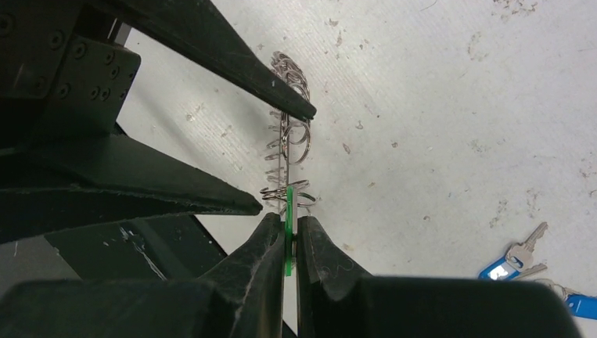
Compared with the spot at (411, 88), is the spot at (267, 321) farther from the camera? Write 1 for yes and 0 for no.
0
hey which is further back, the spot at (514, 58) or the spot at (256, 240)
spot at (514, 58)
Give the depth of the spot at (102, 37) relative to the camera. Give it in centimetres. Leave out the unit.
12.1
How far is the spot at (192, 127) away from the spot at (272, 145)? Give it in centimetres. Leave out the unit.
7.8
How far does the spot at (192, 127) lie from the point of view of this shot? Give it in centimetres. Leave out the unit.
32.3
